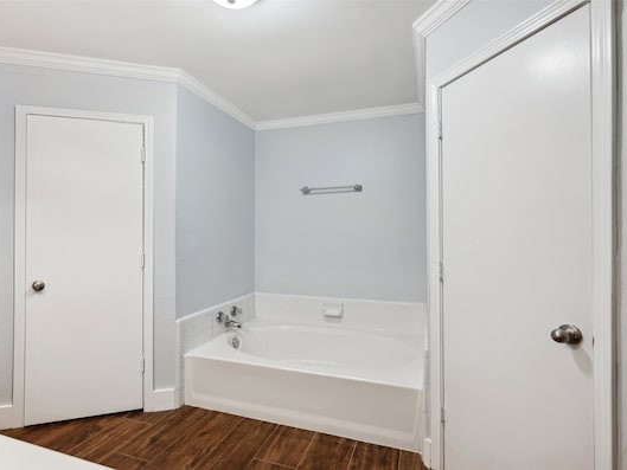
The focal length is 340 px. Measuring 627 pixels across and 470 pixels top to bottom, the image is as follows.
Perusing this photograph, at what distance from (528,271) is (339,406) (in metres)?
1.31

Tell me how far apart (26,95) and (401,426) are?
2970mm

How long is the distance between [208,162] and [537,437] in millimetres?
2497

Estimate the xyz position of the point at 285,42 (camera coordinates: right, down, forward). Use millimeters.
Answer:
(-169, -1119, 1953)

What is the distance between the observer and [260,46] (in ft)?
6.56

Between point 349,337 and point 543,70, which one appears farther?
point 349,337

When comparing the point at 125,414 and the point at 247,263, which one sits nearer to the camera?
the point at 125,414

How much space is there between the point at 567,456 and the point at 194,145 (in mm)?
2591

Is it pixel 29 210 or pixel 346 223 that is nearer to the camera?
pixel 29 210

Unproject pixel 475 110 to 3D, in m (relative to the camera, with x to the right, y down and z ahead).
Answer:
(0.71, -0.55, 1.52)

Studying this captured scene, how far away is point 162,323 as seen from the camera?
2.25m

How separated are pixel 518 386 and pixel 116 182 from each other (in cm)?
242

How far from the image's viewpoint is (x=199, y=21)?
175 cm

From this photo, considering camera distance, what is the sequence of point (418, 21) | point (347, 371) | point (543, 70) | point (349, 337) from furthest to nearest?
1. point (349, 337)
2. point (347, 371)
3. point (418, 21)
4. point (543, 70)

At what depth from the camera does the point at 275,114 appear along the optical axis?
3.09m

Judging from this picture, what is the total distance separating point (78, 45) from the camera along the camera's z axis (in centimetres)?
193

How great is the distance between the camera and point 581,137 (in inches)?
45.1

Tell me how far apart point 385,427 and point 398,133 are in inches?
87.7

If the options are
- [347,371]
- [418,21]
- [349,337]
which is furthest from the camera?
[349,337]

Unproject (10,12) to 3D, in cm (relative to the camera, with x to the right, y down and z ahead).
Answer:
(-153, -112, 164)

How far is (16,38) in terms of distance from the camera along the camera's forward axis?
1846mm

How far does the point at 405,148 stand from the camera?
291 centimetres

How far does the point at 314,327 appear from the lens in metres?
3.01
